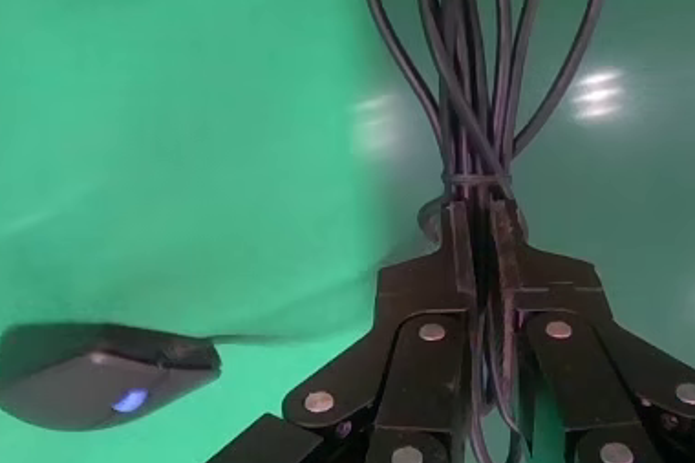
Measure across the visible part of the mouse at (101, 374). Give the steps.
Physical size: about 4.7 cm
Edge pixels: (101, 324), (101, 427)
Apparent size = 427 - 324 = 103 px
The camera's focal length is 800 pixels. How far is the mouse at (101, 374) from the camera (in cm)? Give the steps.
Distance = focal length * physical size / apparent size = 800 * 4.7 / 103 = 36.5 cm
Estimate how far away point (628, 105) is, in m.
0.64
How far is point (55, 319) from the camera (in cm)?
35.7
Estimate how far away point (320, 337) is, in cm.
46.3
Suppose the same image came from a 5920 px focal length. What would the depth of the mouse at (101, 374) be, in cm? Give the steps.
Distance = focal length * physical size / apparent size = 5920 * 4.7 / 103 = 270.1 cm
